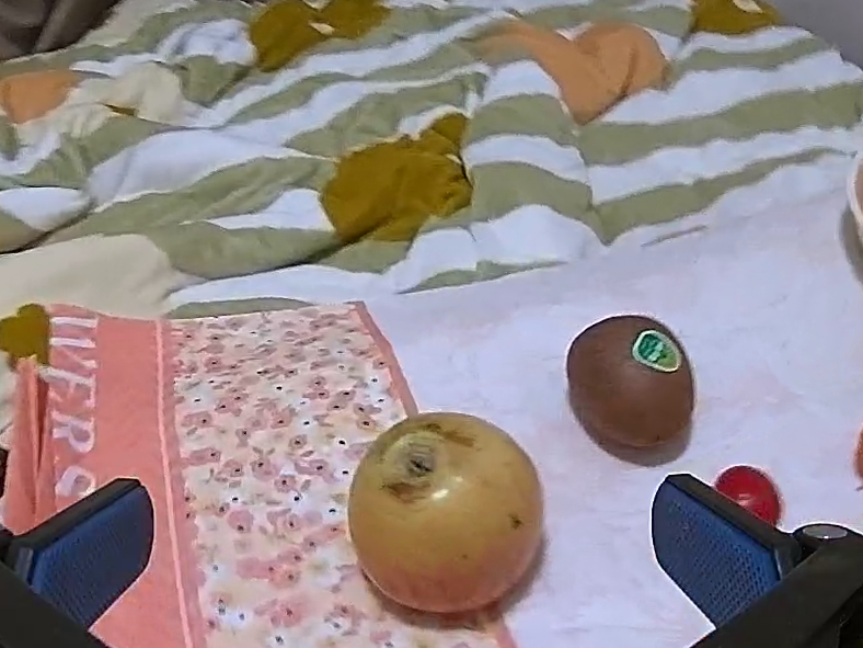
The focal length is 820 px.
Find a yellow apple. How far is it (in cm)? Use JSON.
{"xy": [442, 511], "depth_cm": 26.2}
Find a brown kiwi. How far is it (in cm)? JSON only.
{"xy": [630, 384], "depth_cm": 32.4}
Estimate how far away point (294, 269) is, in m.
0.753
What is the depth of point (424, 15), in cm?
113.9
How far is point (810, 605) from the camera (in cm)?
7.9
